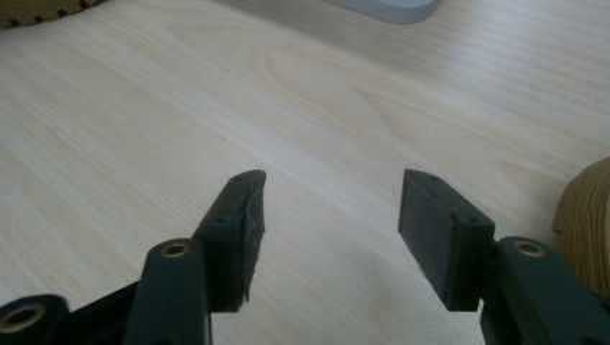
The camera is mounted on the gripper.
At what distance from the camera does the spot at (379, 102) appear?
Maybe 7.2 inches.
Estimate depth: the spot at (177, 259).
Its depth is about 2.5 inches.
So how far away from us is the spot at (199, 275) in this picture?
Close to 2.3 inches.
